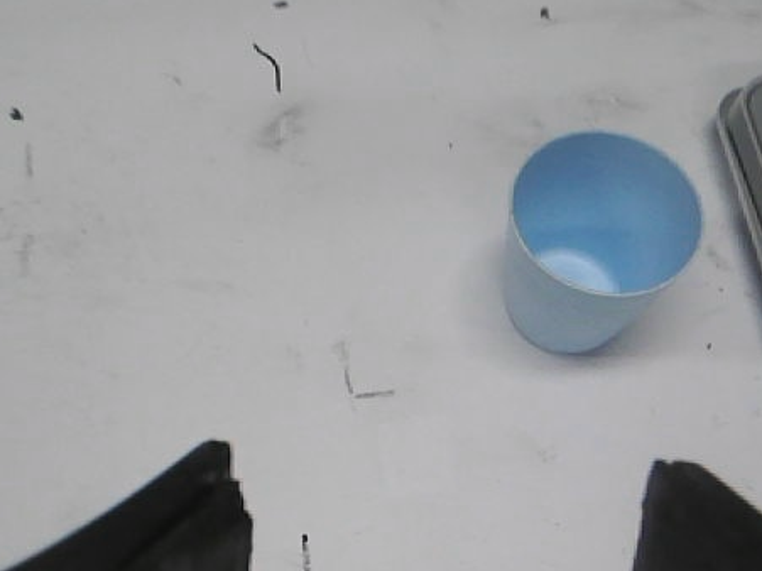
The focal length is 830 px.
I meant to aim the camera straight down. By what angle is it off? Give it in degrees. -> 28°.
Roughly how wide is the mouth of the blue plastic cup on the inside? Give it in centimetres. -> 7.2 centimeters.
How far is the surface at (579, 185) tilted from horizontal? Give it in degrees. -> 80°.
